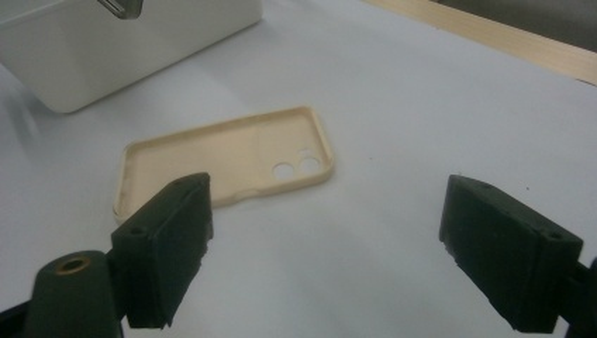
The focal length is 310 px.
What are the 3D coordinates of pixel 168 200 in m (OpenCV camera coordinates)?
(-0.034, 0.008, 0.081)

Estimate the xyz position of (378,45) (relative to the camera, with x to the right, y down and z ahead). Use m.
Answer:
(0.088, -0.135, 0.336)

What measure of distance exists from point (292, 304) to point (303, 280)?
0.051ft

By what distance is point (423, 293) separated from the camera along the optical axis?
17.8cm

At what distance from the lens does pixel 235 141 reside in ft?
0.869

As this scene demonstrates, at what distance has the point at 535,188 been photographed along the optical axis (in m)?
0.212

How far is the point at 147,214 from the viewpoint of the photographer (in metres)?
0.073

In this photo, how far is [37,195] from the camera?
247mm

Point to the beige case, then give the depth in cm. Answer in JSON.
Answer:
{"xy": [224, 159], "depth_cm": 25.3}

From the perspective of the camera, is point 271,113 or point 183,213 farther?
point 271,113

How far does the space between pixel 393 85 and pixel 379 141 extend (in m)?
0.075

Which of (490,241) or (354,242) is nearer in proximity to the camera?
(490,241)

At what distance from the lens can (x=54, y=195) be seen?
0.806 ft

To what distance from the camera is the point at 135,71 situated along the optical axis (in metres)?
0.320

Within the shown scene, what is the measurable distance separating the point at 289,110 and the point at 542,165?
0.201m

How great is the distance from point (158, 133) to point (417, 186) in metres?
0.228

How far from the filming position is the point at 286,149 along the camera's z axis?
254 millimetres

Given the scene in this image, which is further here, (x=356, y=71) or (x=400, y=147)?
(x=356, y=71)
